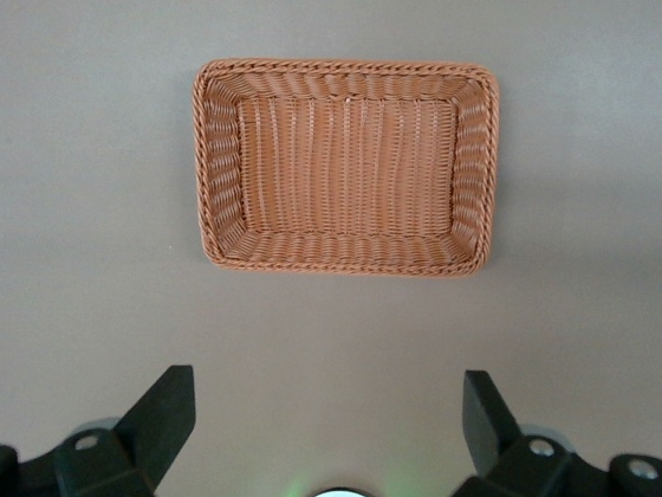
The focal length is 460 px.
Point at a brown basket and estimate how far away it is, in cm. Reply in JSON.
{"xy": [339, 166], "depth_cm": 58.2}
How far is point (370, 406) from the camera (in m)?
0.650
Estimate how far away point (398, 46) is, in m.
0.557
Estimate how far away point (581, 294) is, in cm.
61.2
